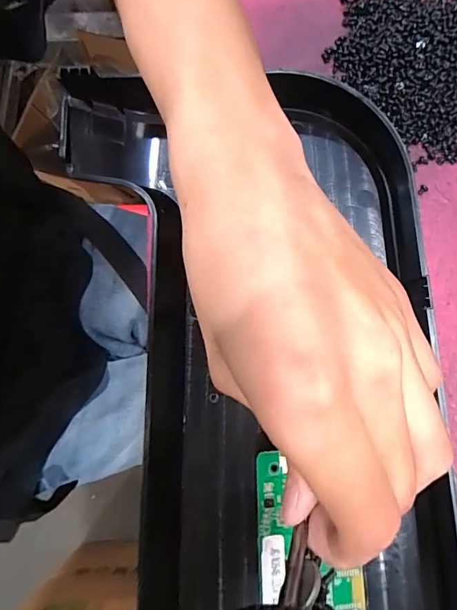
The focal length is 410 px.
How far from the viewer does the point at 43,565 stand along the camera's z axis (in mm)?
1151

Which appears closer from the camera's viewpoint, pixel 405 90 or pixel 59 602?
pixel 405 90

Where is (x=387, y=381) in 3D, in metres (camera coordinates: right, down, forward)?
(0.046, 0.020, 0.115)

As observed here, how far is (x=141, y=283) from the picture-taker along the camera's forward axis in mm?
411

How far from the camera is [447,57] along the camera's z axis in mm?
204

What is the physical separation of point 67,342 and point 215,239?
0.276m

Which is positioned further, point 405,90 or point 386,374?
point 405,90

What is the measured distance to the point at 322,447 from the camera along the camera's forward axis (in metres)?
0.110

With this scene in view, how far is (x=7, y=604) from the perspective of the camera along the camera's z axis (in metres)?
1.116

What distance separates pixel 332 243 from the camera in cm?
13.1

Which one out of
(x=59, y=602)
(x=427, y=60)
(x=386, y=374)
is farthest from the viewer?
(x=59, y=602)

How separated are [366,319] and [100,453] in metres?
0.379

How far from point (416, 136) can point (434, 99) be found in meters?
0.025

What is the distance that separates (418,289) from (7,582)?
3.978ft

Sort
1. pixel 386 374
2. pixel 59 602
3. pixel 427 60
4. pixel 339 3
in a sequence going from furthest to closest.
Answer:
pixel 59 602 → pixel 339 3 → pixel 427 60 → pixel 386 374

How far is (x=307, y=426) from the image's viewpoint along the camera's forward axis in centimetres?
10.8

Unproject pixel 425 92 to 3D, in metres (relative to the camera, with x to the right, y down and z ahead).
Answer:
(0.123, -0.132, 0.209)

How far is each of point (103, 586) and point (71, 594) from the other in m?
0.048

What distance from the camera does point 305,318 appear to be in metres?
0.114

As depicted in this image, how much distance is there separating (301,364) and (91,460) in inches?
15.18

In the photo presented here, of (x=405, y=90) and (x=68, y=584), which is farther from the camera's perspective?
(x=68, y=584)

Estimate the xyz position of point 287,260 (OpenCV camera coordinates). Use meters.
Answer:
(0.019, -0.015, 0.122)

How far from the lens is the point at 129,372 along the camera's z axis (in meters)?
0.439
